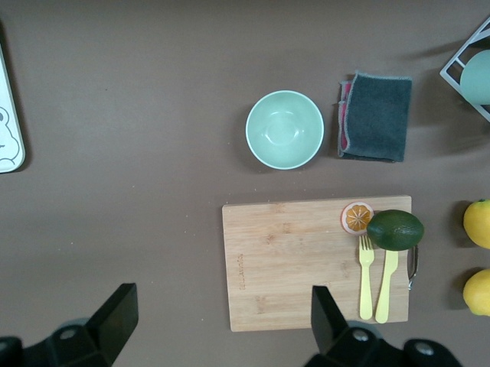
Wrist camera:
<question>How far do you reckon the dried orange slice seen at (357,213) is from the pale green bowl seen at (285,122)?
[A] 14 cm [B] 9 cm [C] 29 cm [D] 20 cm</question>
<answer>[D] 20 cm</answer>
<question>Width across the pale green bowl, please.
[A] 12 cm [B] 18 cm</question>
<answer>[A] 12 cm</answer>
